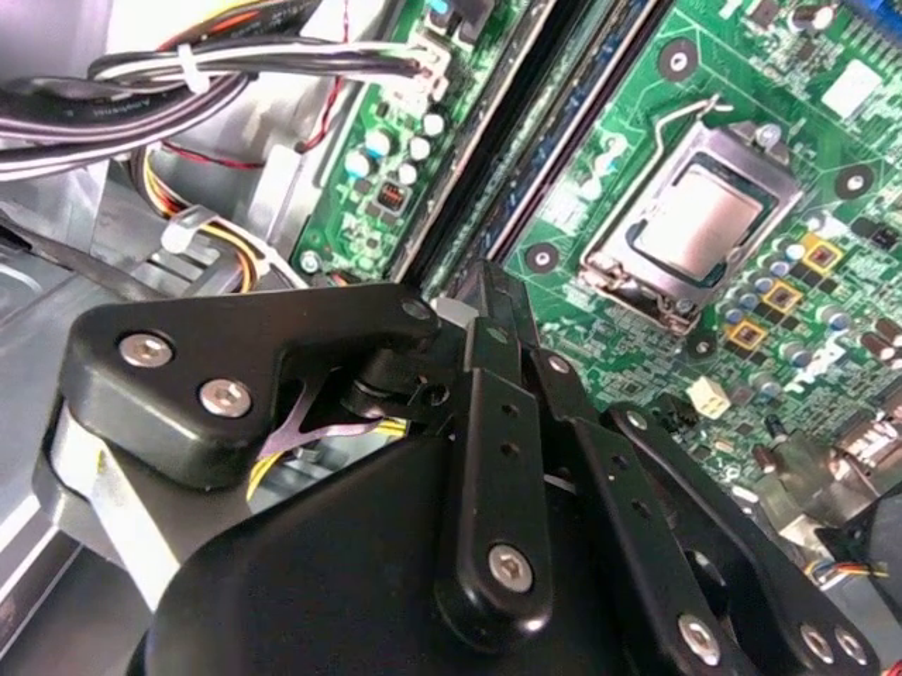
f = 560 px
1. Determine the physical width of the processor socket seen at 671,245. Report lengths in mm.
67 millimeters.
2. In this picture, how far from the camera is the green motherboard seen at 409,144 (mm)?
175 millimeters.
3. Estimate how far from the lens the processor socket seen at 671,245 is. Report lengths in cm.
19.4 centimeters.
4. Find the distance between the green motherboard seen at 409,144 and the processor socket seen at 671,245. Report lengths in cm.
9.6 centimeters.
